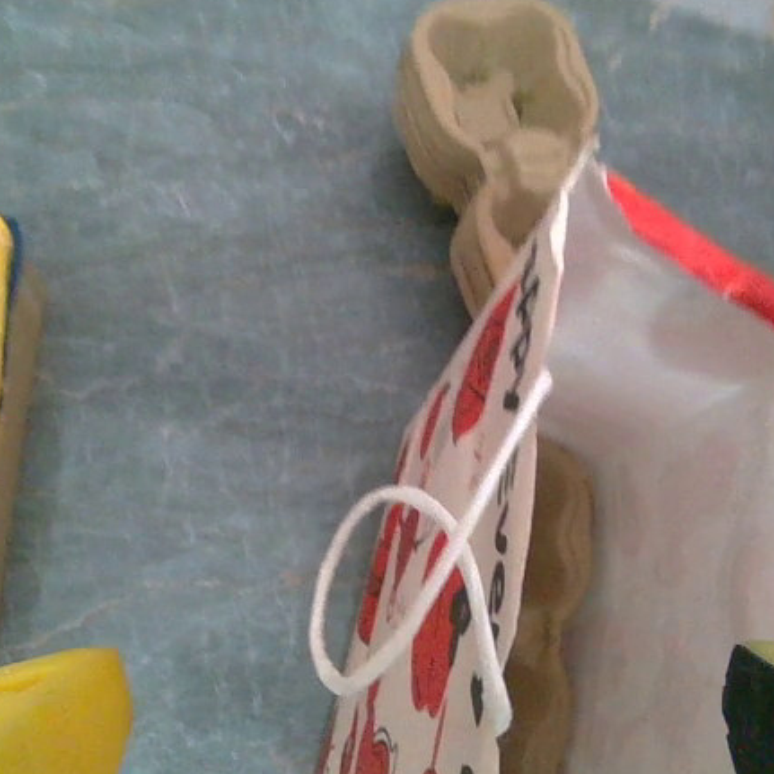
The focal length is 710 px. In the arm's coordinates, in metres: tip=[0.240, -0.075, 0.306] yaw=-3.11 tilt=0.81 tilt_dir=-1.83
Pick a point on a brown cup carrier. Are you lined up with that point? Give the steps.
Brown cup carrier: at (498, 105)
Going straight down, the gripper lands at: (264, 661)
Error right in the image: about 0.121 m
Error up in the image: about 0.330 m
Image right, in the arm's axes = (cos(yaw), sin(yaw)) = (cos(-3.11), sin(-3.11)) = (-1.000, -0.032)
Image up, in the arm's axes = (-sin(yaw), cos(yaw)) = (0.032, -1.000)
Move = error right * image right + error up * image up = 0.121 * (-1.000, -0.032) + 0.330 * (0.032, -1.000) = (-0.110, -0.334) m
Goal = tip + move = (0.240, -0.075) + (-0.110, -0.334) = (0.130, -0.409) m
Distance to move = sqrt((-0.110)^2 + (-0.334)^2) = 0.352 m
Lined up (within 0.02 m)? 0.352 >= 0.02, so no
